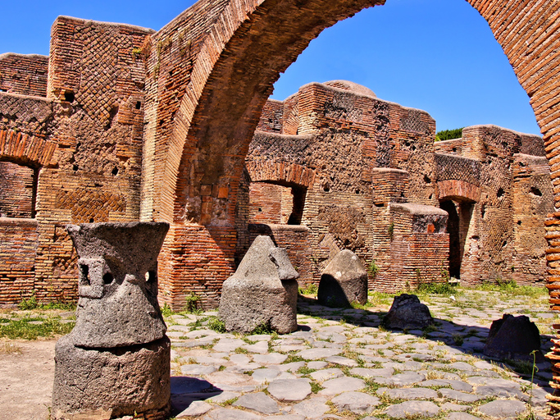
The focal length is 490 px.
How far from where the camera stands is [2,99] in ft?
26.8

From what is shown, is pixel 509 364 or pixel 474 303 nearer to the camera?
pixel 509 364

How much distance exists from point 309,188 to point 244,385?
6776 millimetres

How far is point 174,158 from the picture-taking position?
8182 millimetres

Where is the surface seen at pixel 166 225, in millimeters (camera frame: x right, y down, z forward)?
(-921, 130, 4004)

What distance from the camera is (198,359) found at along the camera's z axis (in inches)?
206

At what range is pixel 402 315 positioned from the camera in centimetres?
708

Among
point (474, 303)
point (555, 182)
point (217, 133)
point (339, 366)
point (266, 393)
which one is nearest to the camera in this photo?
point (555, 182)

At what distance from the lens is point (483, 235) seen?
13856mm

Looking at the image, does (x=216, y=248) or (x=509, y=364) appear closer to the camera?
(x=509, y=364)

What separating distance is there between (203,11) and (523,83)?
5.62m

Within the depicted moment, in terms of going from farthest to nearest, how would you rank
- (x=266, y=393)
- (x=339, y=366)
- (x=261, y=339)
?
(x=261, y=339) → (x=339, y=366) → (x=266, y=393)

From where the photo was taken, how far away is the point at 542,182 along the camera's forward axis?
563 inches

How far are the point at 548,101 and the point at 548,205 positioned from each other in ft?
40.4

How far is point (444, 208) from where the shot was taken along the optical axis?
15.2 m

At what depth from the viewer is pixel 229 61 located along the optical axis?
713 centimetres

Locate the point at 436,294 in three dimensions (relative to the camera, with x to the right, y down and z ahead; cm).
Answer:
(365, 196, 1136)

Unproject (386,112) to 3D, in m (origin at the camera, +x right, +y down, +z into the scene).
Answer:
(2.67, -2.43, 12.23)

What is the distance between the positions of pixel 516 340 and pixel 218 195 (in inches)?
201

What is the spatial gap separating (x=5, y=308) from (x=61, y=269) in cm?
103

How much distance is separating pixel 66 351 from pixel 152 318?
0.61m

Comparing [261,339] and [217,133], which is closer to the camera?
[261,339]

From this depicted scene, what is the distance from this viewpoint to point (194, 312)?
26.1ft
